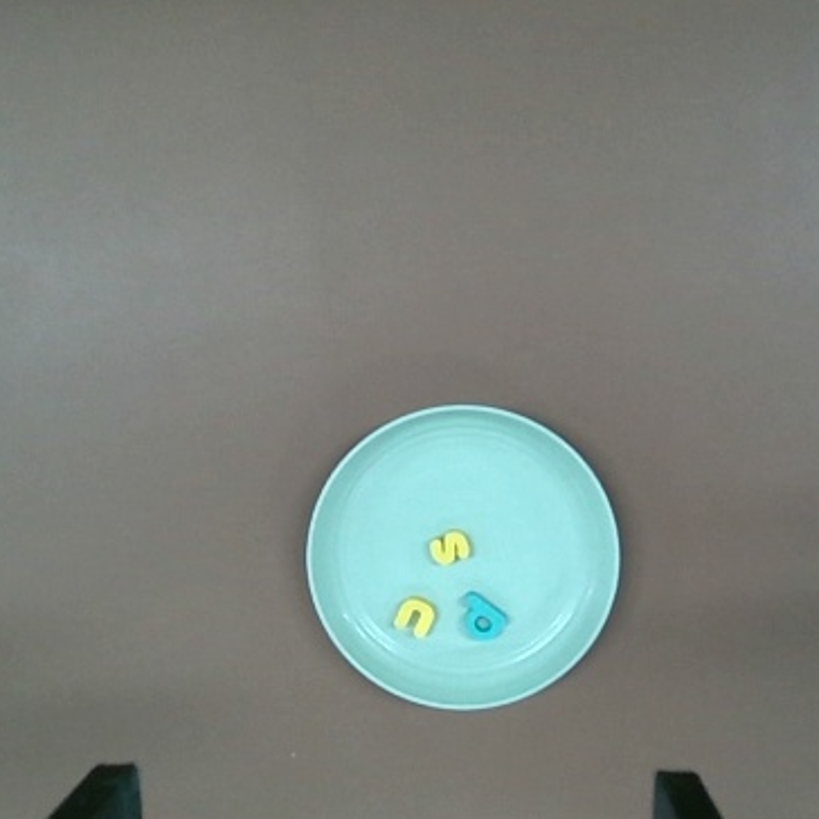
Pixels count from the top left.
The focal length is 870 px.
Operator: How far is the blue plate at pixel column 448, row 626 laterally from where the fingertips are (mm)?
Robot: Right by 6 millimeters.
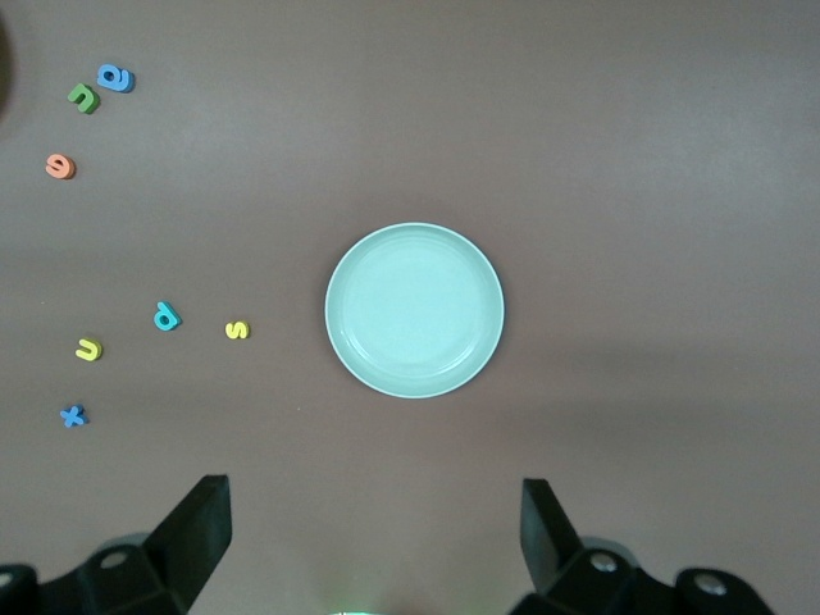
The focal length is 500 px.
Operator: How far is the blue plate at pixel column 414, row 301 laterally from where the fingertips are (mm)?
Robot: Right by 16 millimeters.
